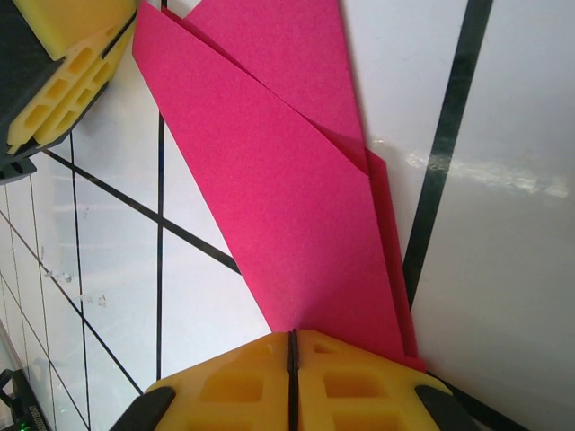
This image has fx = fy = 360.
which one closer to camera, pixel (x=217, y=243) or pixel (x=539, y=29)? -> Pixel (x=539, y=29).
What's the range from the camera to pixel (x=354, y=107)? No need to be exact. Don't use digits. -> Seventy-four millimetres.
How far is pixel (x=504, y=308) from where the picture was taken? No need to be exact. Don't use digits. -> Sixty-one millimetres.
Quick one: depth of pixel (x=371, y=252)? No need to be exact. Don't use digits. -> Seventy-five millimetres.
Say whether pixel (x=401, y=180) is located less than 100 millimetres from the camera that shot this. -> Yes.
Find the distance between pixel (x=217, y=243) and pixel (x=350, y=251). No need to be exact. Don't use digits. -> Fifty-three millimetres.
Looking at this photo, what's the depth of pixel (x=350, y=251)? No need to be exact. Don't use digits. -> Seventy-eight millimetres.
